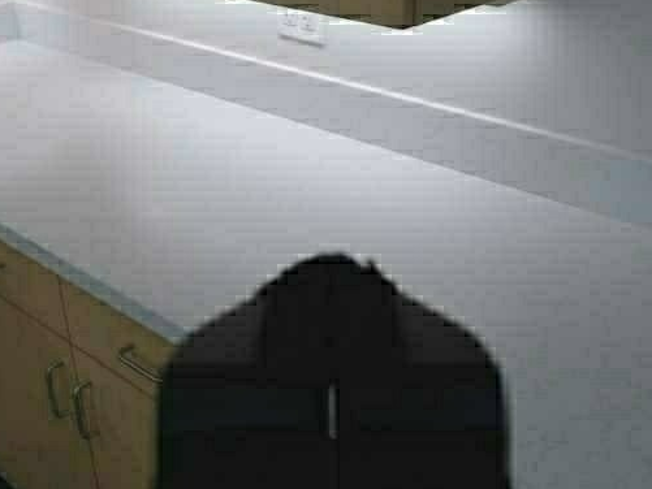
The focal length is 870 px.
**Question:** Estimate the camera's range to point (x=560, y=163).
**Answer:** Approx. 1.27 m.

**Question:** camera to point (x=586, y=174) distance pls
**Answer:** Approx. 1.25 m.

**Question:** How much distance separates the camera from point (x=634, y=164)?
**Answer:** Approx. 1.19 m.

**Question:** Point (x=457, y=168) and point (x=268, y=56): distance?
**Answer:** Approx. 0.46 m.

**Question:** Point (x=456, y=132) is how far from the camera?
**Answer:** Approx. 1.39 m.

**Question:** How far would I have to move to get from point (x=456, y=132) to point (x=560, y=163) in a straight line?
**Answer:** Approx. 0.19 m.

